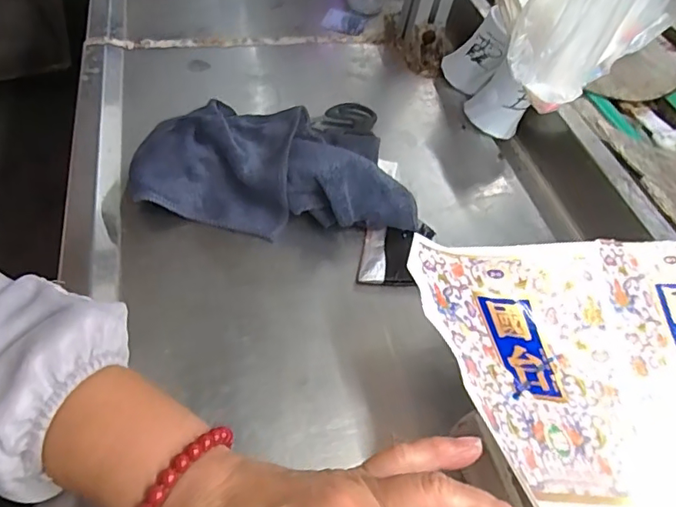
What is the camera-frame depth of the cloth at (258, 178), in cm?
47.3
